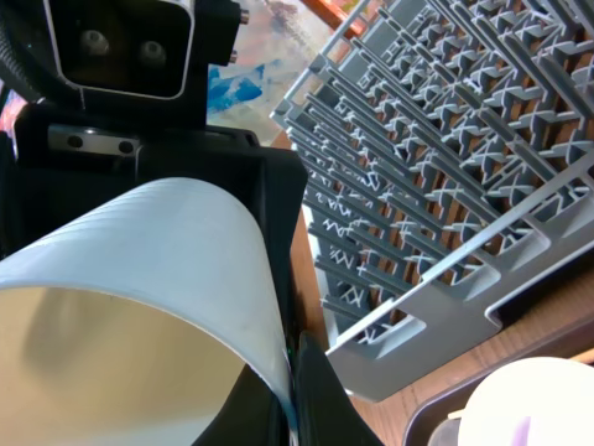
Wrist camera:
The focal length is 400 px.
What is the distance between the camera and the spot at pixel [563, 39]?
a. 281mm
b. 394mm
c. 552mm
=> b. 394mm
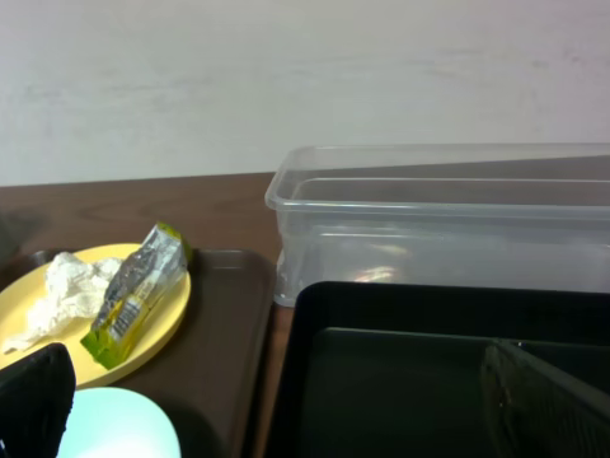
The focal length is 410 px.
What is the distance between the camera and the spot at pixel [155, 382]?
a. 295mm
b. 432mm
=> a. 295mm
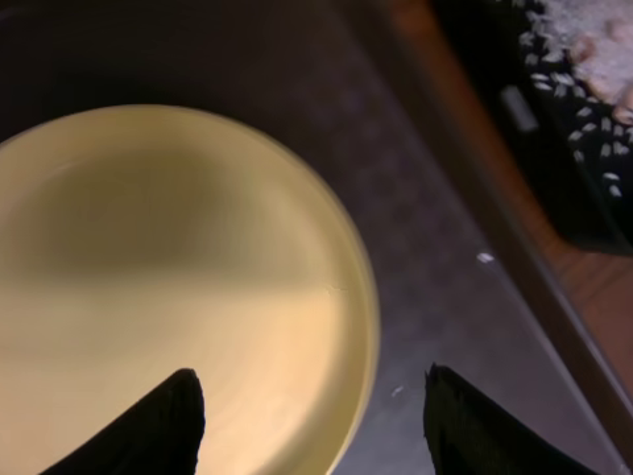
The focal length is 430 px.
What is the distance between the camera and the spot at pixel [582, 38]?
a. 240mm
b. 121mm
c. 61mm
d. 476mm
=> a. 240mm
